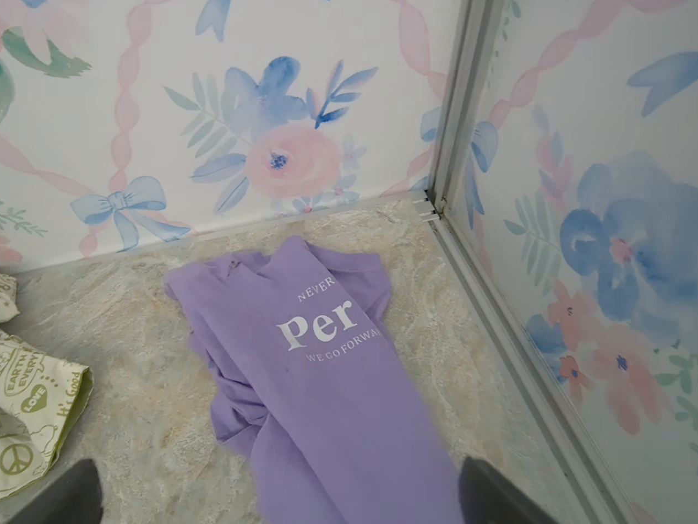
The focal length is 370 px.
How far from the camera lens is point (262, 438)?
33.1 centimetres

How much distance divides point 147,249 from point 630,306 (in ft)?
2.007

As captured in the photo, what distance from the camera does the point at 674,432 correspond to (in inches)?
14.00

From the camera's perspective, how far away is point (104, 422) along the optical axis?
15.24 inches

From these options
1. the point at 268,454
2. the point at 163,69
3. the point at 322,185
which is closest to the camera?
the point at 268,454

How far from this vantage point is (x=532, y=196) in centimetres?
46.9

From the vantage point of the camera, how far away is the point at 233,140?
0.506 meters

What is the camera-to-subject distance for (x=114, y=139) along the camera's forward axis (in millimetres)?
454

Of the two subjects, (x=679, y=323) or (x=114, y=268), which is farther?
(x=114, y=268)

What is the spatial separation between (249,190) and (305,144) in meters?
0.111

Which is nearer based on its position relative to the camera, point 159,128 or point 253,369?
point 253,369

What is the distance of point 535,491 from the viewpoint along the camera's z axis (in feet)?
1.222

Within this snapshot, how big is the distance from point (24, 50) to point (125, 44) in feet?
0.364

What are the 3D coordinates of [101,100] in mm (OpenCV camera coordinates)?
(-309, -191, 418)

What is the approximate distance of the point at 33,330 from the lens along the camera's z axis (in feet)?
1.505

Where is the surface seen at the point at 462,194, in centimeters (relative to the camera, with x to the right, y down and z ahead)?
(17.0, -9.9, 62.3)

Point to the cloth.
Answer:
(325, 395)

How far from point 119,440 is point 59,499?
38.9cm
